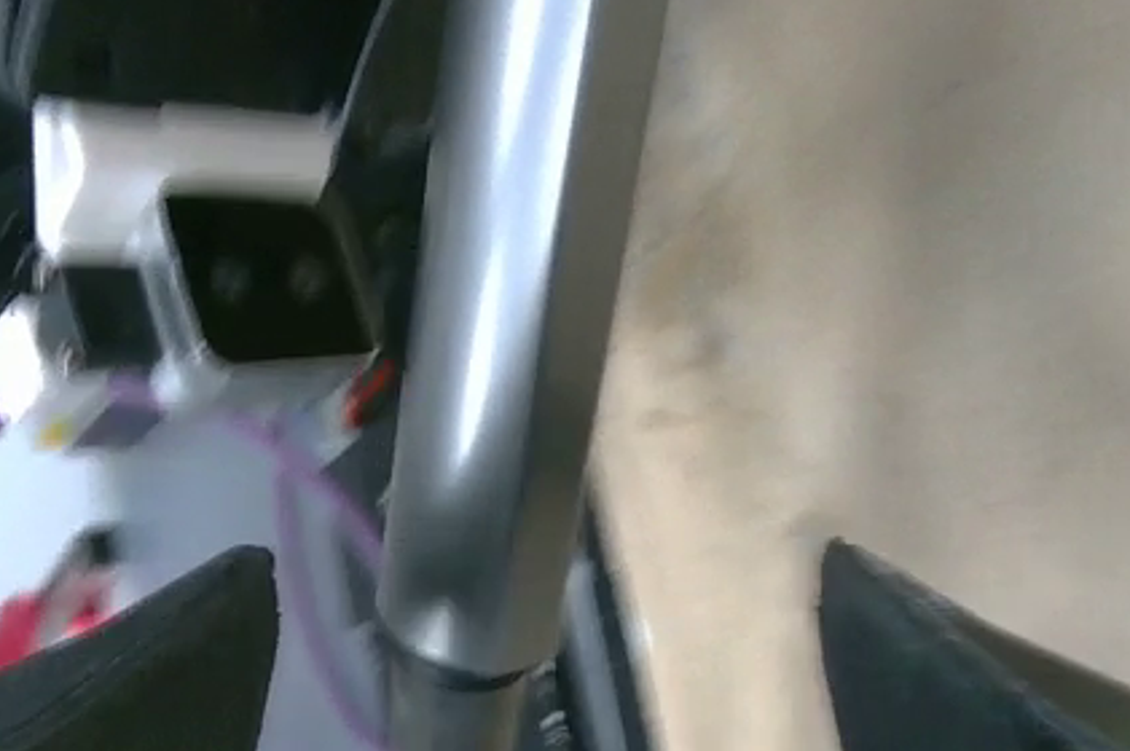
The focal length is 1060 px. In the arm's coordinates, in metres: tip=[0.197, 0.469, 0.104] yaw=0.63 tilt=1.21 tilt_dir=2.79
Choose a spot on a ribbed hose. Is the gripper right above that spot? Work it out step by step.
Ribbed hose: at (454, 730)
Spot straight below the gripper: (545, 567)
Gap right in the picture ≈ -0.010 m
Gap up in the picture ≈ -0.024 m
Picture right, in the arm's axes = (cos(yaw), sin(yaw)) = (cos(0.63), sin(0.63)) = (0.808, 0.589)
Picture up, in the arm's axes = (-sin(yaw), cos(yaw)) = (-0.589, 0.808)
Move = gap right × picture right + gap up × picture up = -0.010 × (0.808, 0.589) + (-0.024) × (-0.589, 0.808) = (0.006, -0.025) m
New position = tip + move = (0.197, 0.469) + (0.006, -0.025) = (0.203, 0.444) m
Length of the move = √(0.006² + (-0.025)²) = 0.026 m
Lined up (within 0.02 m)? 0.026 ≥ 0.02, so no
